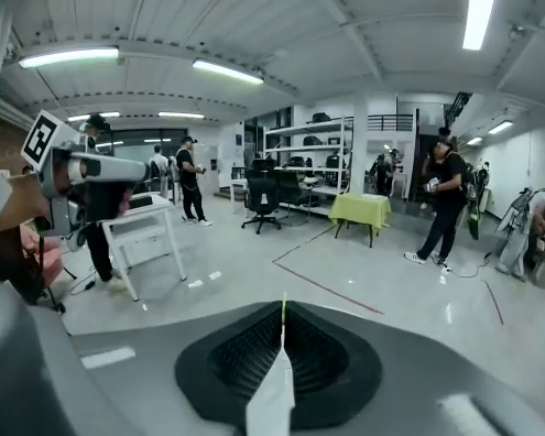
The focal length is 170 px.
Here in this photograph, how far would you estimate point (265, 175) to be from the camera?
239.5 cm

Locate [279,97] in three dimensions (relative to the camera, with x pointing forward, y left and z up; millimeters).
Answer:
(3623, -115, 2983)

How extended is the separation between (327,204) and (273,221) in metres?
1.392

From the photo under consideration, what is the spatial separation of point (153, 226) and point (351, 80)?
3.829 metres

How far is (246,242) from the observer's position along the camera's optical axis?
7.540 feet

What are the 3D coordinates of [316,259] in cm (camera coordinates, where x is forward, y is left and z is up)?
(182.5, -50.1, -47.4)

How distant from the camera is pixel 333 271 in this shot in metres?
1.599

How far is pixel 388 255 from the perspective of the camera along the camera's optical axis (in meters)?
1.750

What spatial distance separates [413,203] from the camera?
3.238 metres

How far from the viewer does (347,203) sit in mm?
2074

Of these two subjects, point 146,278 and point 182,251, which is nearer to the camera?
point 146,278

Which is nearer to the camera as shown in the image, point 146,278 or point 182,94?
point 146,278

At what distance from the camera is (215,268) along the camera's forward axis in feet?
5.737

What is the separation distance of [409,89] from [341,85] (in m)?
1.255

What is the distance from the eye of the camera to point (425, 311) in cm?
92.5

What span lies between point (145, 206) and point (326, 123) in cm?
282.6

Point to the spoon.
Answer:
(284, 312)

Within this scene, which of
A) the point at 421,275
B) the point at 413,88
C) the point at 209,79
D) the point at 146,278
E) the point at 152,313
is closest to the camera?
the point at 152,313

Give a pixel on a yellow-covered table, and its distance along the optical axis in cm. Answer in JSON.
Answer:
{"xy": [361, 208], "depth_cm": 193.7}
